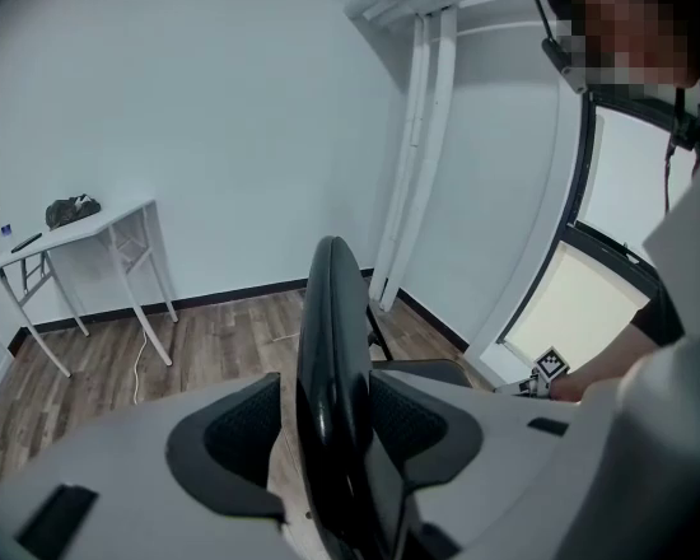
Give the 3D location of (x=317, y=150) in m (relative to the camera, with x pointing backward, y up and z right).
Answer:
(-1.074, 0.821, -0.189)

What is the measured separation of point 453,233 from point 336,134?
38.21 inches

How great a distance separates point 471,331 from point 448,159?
105.9cm

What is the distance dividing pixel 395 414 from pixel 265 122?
130.8 centimetres

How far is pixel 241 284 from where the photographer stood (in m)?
1.226

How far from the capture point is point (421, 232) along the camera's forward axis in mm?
1309

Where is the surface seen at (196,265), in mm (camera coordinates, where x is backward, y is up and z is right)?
(-998, 96, -967)

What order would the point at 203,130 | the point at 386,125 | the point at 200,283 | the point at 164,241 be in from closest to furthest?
1. the point at 203,130
2. the point at 164,241
3. the point at 200,283
4. the point at 386,125

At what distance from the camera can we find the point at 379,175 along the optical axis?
1.391m

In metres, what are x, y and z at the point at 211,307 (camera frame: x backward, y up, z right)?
(-1.137, -0.193, -0.959)

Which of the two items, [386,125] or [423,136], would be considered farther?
[386,125]

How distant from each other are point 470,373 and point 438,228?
0.928 metres

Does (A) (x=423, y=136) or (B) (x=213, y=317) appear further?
(B) (x=213, y=317)

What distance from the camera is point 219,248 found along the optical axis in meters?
1.041

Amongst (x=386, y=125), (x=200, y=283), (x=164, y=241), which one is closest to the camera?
(x=164, y=241)

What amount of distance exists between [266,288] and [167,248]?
72.4 cm

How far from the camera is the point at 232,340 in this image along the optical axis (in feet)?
3.140

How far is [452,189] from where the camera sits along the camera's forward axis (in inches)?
41.54

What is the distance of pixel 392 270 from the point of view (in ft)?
4.232

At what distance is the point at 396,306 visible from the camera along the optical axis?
1.501 metres

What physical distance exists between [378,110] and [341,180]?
1.968 ft

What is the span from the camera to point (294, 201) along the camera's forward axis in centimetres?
116.3
